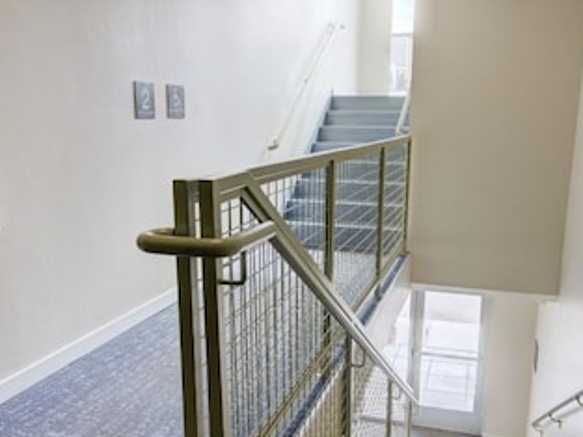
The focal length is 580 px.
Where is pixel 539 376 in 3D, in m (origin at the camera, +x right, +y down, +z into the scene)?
(2.42, 1.55, 5.50)

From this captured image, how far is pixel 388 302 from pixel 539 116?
1.90 meters

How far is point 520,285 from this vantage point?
4841 millimetres

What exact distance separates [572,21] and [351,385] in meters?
3.29

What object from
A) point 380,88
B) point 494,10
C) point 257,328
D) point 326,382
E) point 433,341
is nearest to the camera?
point 257,328

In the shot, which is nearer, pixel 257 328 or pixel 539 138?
pixel 257 328

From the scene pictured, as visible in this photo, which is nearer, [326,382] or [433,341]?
[326,382]

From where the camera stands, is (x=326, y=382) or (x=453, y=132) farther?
(x=453, y=132)

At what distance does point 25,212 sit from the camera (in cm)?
266

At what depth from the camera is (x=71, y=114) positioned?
2.91 metres

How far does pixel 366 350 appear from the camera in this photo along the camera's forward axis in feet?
8.53

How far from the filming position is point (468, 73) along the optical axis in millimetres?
4712

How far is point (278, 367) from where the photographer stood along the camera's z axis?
6.62 feet

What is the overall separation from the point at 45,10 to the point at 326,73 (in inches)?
183

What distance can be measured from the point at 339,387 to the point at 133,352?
114 centimetres

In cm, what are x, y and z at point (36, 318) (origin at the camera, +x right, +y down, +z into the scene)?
(-121, 48, 276)

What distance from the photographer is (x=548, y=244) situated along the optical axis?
470 cm

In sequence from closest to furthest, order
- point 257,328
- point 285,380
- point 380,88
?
1. point 257,328
2. point 285,380
3. point 380,88

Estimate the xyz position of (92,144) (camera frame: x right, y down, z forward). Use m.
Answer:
(-1.03, -0.38, 3.07)

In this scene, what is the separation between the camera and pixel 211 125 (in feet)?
14.1

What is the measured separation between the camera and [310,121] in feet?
21.2

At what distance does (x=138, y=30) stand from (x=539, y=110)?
306 centimetres

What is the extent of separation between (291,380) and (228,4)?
314 cm
